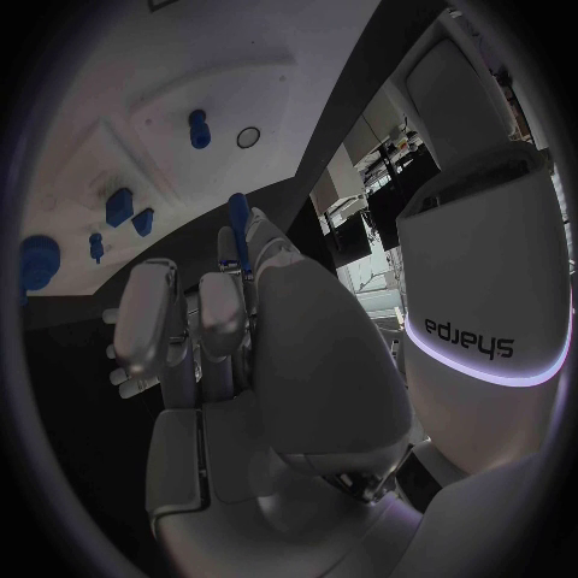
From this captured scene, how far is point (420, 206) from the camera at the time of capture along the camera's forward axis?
0.176 meters

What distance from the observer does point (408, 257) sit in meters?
0.158

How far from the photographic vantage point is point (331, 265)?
4.224 ft

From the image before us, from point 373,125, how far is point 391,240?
0.610 m

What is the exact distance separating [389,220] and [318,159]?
0.997 metres

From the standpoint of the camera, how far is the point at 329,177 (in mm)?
1114

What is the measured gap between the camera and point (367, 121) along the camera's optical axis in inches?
26.51

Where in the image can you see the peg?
(240, 224)

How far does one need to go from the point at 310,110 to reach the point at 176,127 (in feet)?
0.393

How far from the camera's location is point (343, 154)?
1167 millimetres

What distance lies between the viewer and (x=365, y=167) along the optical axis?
951 millimetres

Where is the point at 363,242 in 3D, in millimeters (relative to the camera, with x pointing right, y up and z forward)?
(708, 331, 1341)

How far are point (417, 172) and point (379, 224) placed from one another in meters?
0.397

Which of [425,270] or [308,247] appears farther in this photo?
[308,247]

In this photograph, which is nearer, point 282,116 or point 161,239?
point 282,116

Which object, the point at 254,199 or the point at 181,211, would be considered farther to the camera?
the point at 254,199

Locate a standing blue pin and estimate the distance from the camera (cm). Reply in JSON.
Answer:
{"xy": [199, 127], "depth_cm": 7.5}

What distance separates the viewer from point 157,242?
18.7cm

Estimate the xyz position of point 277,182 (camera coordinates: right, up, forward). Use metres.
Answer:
(-0.011, 0.132, 0.231)
